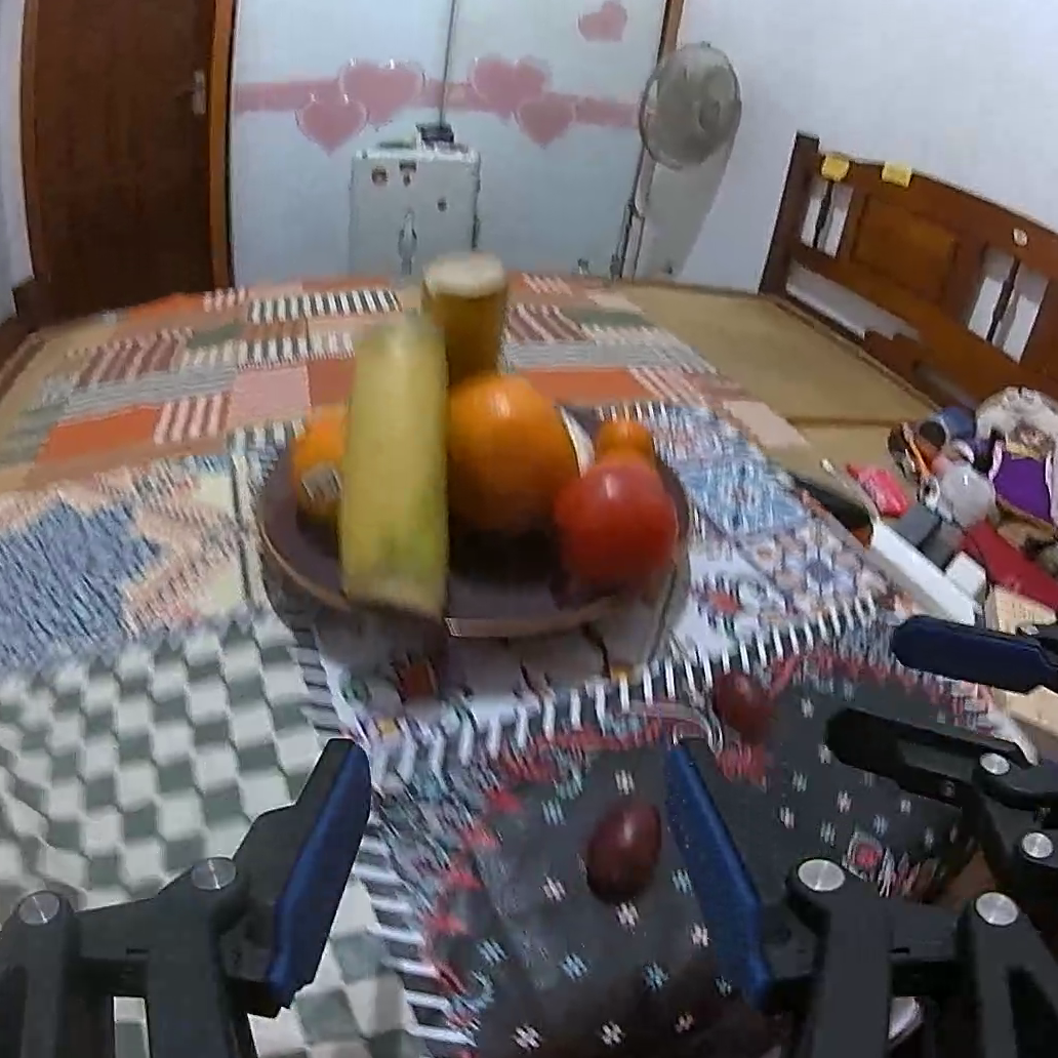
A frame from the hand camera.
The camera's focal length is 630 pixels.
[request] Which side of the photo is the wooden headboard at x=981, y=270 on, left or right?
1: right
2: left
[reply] 1: right
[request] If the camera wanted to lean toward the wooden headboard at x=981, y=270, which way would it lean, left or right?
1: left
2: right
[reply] 2: right
